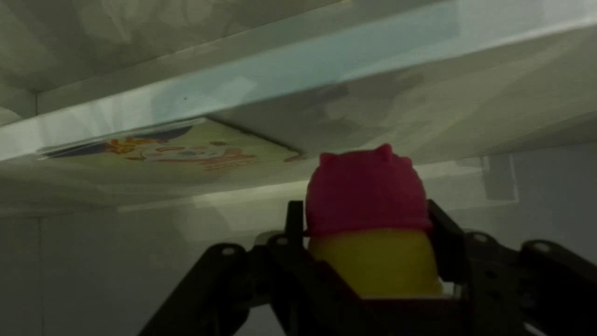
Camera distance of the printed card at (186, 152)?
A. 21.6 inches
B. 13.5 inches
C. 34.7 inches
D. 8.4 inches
D
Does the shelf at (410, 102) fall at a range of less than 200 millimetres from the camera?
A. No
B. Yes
B
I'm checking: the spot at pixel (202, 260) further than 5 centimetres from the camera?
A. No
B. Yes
B
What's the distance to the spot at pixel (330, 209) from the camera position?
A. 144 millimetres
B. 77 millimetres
A
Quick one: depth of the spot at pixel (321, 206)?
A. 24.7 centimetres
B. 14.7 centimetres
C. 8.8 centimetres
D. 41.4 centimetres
B
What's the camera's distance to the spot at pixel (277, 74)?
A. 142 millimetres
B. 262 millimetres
A
